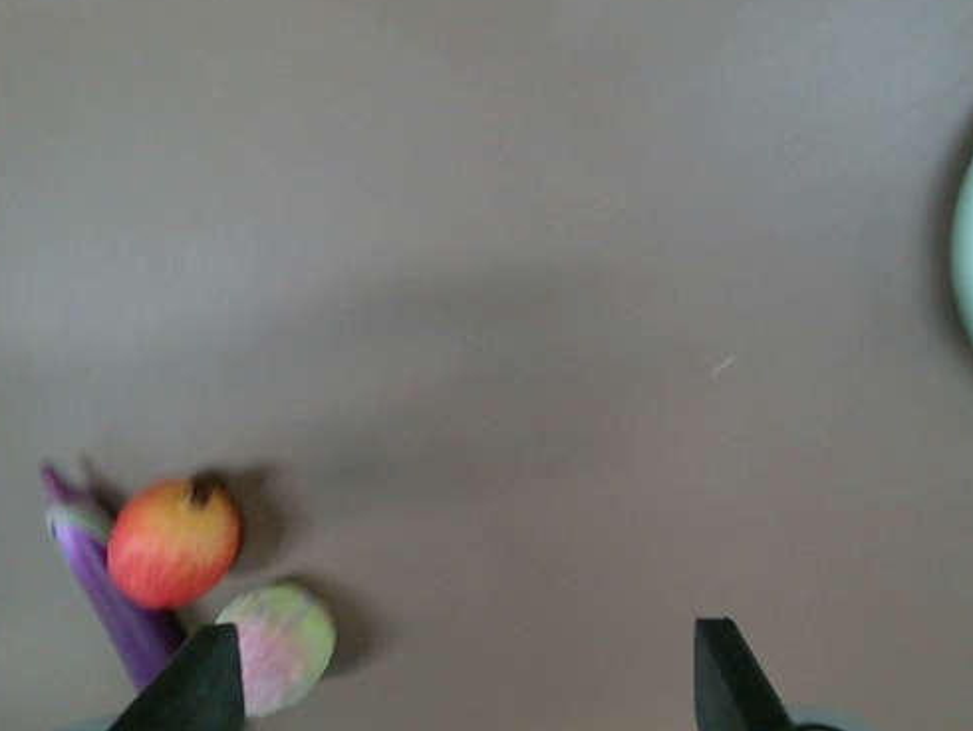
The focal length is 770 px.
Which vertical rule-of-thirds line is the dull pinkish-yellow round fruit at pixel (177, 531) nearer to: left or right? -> Left.
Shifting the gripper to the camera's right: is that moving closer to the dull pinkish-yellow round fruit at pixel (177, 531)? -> No.
